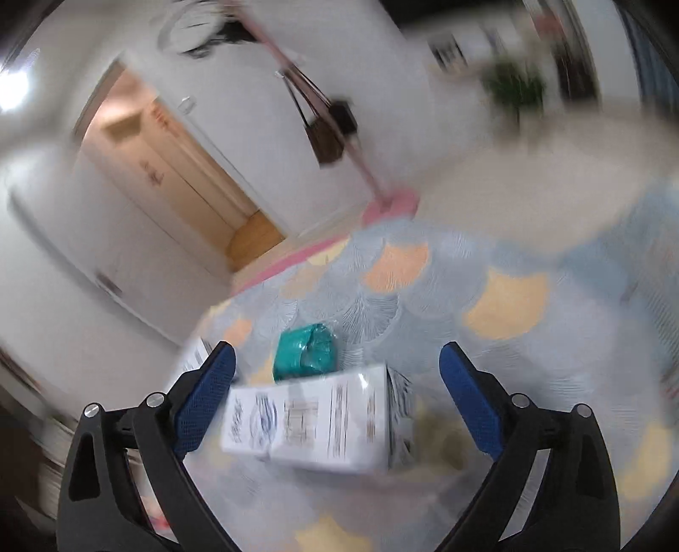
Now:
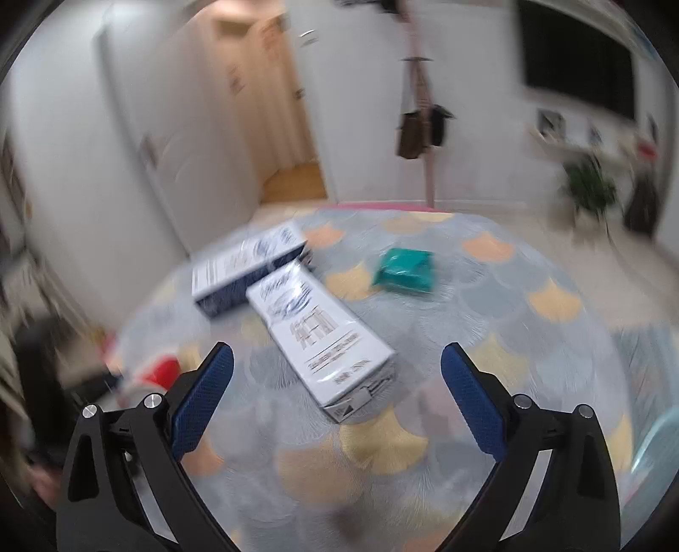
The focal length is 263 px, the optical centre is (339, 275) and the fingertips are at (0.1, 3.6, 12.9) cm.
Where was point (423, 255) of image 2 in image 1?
[309, 332]
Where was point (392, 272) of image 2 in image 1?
[283, 368]
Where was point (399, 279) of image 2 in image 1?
[294, 372]
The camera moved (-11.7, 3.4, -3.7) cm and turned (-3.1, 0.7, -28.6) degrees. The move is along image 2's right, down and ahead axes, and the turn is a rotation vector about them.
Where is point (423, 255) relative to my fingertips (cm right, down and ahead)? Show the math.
In image 1: (309, 332)
Lens distortion: small
Corrected for the turn = (309, 332) rotated by (3.1, -0.7, 28.6) degrees = (286, 296)
Disparity in x = 286 - 423 = -137 px
Pixels from centre = 286 - 339 = -53 px
Depth = (focal length · move right - pixels from centre · move ahead) / disparity = (263 · (-11.7) - (-53) · (-3.7)) / (-137) = (-3077.1 - 196.1) / (-137) = -3273.2 / (-137) = 23.9 cm
Right of the camera ≈ 7.9 cm
Down from the camera ≈ -1.9 cm
Offset = (right, down, depth) - fingertips = (7.9, -1.9, 23.9) - (0.1, 3.6, 12.9) = (7.8, -5.5, 11.0) cm
Between the fingers? no
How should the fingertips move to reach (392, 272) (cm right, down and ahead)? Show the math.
In image 1: (283, 368)
Lens distortion: small
Corrected for the turn = (283, 368) rotated by (3.1, -0.7, 28.6) degrees = (247, 315)
Disparity in x = 247 - 392 = -145 px
Pixels from centre = 247 - 339 = -92 px
Depth = (focal length · move right - pixels from centre · move ahead) / disparity = (263 · (-11.7) - (-92) · (-3.7)) / (-145) = (-3077.1 - 340.4) / (-145) = -3417.5 / (-145) = 23.6 cm
Right of the camera = (x - centre x) · depth / focal length = (392 - 339) · 23.6 / 263 = 4.8 cm
Down from the camera = (y - centre y) · depth / focal length = (272 - 275) · 23.6 / 263 = -0.3 cm
Offset = (right, down, depth) - fingertips = (4.8, -0.3, 23.6) - (0.1, 3.6, 12.9) = (4.7, -3.9, 10.7) cm
Between the fingers? no
